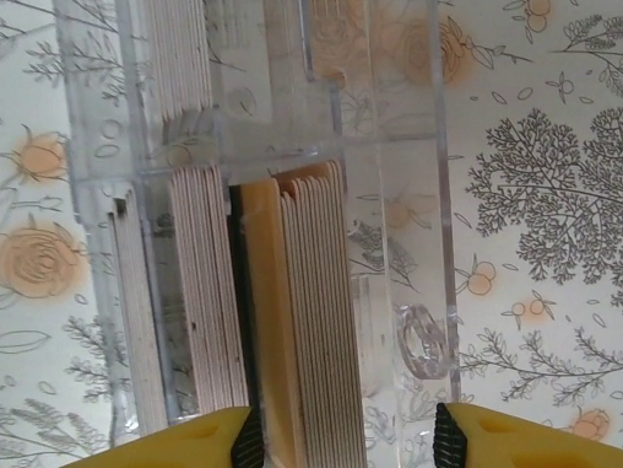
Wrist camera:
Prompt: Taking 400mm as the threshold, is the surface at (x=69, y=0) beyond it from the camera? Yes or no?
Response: no

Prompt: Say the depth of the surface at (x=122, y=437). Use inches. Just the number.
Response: 7.6

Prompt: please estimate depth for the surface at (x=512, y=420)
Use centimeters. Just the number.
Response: 7.8

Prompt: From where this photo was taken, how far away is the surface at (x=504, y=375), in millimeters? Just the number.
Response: 209

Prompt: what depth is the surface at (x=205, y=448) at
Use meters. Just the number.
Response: 0.073

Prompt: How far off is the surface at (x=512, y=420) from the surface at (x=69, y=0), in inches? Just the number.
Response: 7.7

